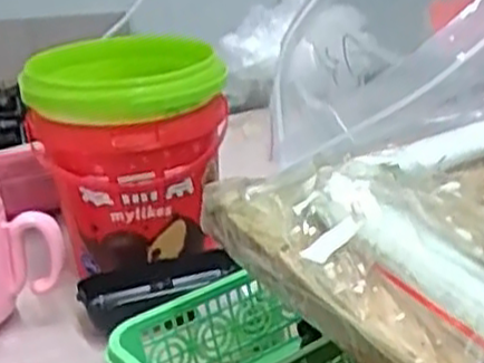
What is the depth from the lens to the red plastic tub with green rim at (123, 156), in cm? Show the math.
Edge pixels: (118, 37), (118, 269)
Real size across the view ≈ 16.8 cm
Size in the image = 269 - 37 = 232 px
Focal length ≈ 810 px
Distance from the camera = focal length × real size / size in the image = 810 × 16.8 / 232 = 58.7 cm
